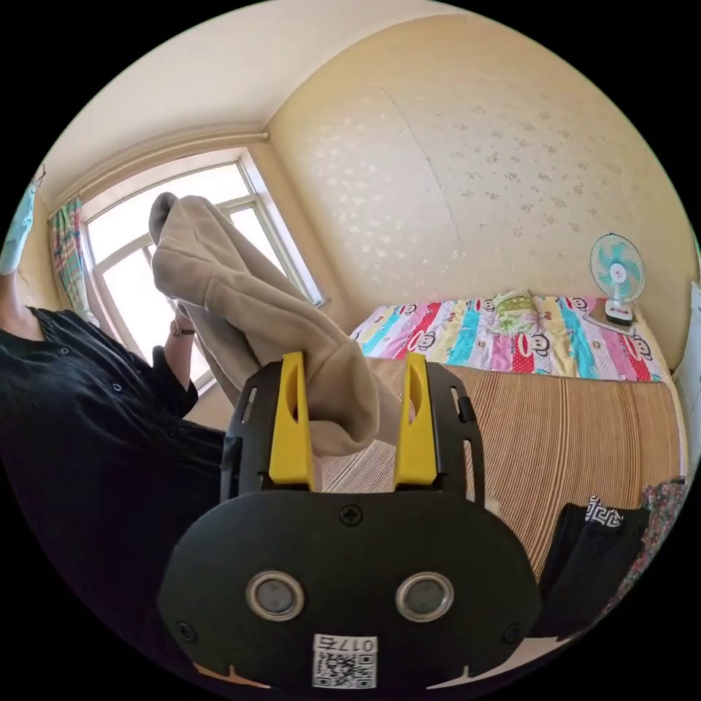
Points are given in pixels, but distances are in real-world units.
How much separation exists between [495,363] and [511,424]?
38.3cm

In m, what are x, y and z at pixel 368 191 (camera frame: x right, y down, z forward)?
(0.152, -1.403, 1.403)

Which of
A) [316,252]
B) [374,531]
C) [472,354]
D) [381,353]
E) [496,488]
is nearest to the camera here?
[374,531]

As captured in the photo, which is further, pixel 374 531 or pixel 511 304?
pixel 511 304

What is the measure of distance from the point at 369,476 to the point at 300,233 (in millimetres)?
2226

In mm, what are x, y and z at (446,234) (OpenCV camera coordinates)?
(715, -913, 1271)

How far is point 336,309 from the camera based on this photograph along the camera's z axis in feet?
7.58

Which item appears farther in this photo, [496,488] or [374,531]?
[496,488]

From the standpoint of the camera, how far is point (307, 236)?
6.453 feet

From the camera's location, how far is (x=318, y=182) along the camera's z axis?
1.58 metres

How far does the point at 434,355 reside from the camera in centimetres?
112.5

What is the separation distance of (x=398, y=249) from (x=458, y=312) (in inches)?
29.29

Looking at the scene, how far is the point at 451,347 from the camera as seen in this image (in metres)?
1.11

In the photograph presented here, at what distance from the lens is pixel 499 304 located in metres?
1.15

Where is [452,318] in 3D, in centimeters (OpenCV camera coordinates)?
(73.2, -27.9, 135.4)

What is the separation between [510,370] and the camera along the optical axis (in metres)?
0.78

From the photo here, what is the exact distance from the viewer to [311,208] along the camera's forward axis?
1824 millimetres

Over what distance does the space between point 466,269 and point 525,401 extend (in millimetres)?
1123

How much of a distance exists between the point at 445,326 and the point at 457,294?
414 mm

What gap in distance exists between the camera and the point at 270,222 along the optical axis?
182.8 centimetres

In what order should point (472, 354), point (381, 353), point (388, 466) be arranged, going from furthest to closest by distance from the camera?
point (381, 353) → point (472, 354) → point (388, 466)

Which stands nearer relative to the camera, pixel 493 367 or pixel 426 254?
pixel 493 367

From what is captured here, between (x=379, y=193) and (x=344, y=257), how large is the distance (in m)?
0.76
